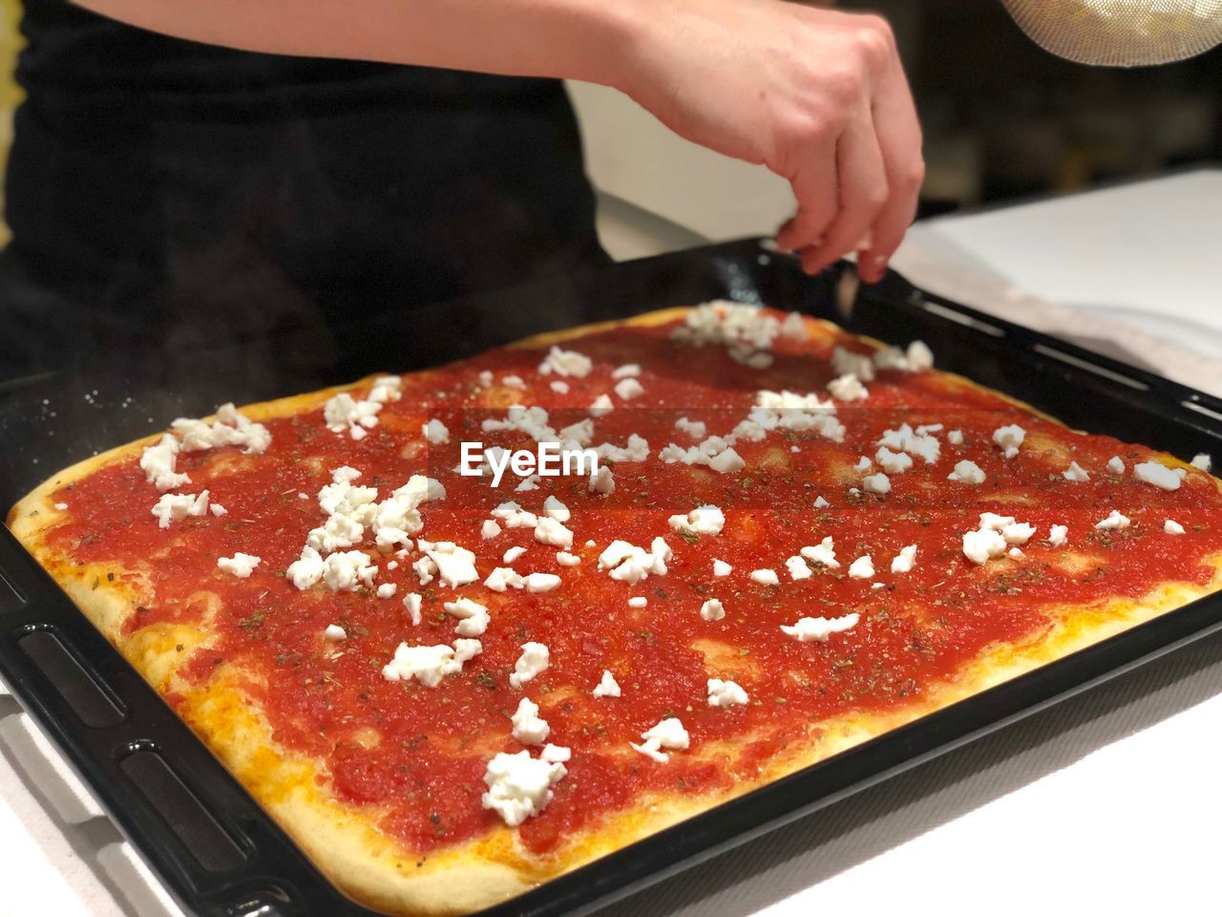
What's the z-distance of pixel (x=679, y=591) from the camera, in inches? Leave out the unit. 25.0
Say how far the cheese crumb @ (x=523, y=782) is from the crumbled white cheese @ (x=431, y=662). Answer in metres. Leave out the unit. 0.064
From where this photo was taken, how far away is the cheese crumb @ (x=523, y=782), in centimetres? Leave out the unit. 53.6
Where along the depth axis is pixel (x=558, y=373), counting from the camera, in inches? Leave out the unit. 32.1
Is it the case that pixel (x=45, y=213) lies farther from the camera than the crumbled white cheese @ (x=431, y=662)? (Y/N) Y
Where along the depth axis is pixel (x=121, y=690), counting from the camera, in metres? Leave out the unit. 0.565
